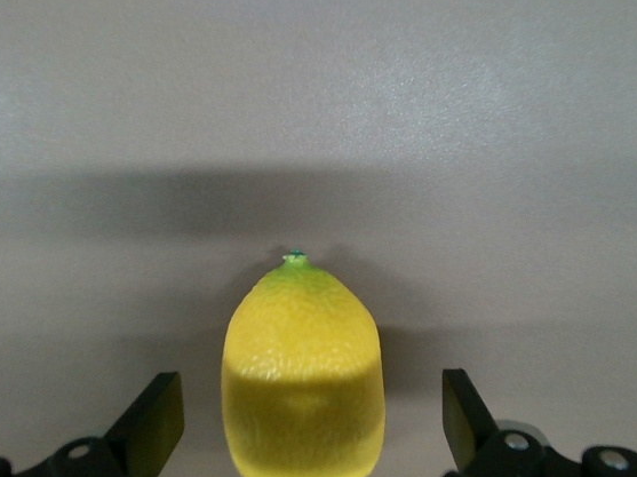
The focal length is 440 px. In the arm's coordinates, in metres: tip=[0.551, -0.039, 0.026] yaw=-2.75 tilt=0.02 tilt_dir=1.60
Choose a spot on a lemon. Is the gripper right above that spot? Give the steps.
Lemon: pixel (302, 373)
Going straight down, the gripper lands at: (313, 376)
Error right in the picture ≈ -0.002 m
Error up in the picture ≈ 0.015 m
Picture right, in the arm's axes = (cos(yaw), sin(yaw)) = (cos(-2.75), sin(-2.75)) = (-0.924, -0.382)
Picture up, in the arm's axes = (-sin(yaw), cos(yaw)) = (0.382, -0.924)
Move = error right * picture right + error up * picture up = -0.002 * (-0.924, -0.382) + 0.015 * (0.382, -0.924) = (0.008, -0.013) m
Goal = tip + move = (0.551, -0.039) + (0.008, -0.013) = (0.559, -0.052) m
Distance to move = sqrt(0.008^2 + (-0.013)^2) = 0.015 m
Lined up (within 0.02 m)? 0.015 < 0.02, so yes
